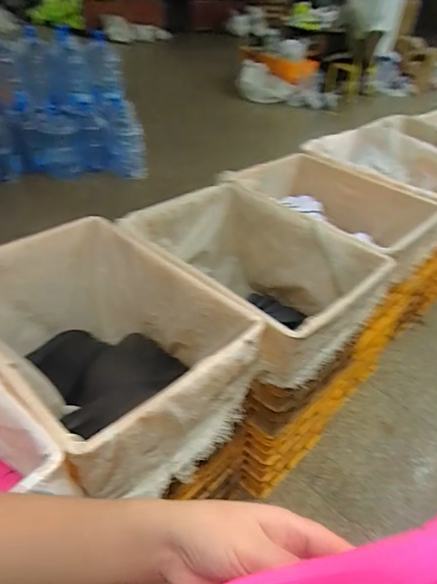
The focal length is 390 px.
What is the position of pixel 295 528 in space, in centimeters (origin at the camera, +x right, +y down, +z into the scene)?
(5.2, 16.0, 24.3)

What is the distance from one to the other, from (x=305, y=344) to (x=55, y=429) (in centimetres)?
53.0

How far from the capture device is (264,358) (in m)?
0.89

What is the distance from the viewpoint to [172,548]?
9.45 inches

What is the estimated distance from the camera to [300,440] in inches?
51.98

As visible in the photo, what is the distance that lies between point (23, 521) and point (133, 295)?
0.94 metres

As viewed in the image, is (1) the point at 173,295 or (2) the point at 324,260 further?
(2) the point at 324,260

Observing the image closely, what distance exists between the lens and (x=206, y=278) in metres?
0.97

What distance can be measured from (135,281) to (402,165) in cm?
132.6

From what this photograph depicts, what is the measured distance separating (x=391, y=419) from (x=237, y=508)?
1677 millimetres

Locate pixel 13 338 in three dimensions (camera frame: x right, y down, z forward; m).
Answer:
(-0.584, 0.142, 1.177)

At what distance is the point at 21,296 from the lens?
46.26 inches

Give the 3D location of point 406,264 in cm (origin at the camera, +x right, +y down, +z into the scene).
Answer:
(60.5, -8.4, 125.1)

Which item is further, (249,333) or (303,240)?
(303,240)

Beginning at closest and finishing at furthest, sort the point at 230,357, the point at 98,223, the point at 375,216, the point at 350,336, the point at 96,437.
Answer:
the point at 96,437, the point at 230,357, the point at 350,336, the point at 98,223, the point at 375,216

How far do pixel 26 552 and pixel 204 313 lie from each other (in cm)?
73.0

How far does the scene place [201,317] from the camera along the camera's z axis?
3.279 ft

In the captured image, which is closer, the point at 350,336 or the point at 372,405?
the point at 350,336

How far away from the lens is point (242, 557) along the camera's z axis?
0.22 m

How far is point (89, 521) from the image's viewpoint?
27.5cm

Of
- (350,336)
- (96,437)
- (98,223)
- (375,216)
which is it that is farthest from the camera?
(375,216)

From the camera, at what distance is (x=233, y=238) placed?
1429mm

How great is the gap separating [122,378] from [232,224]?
0.64m
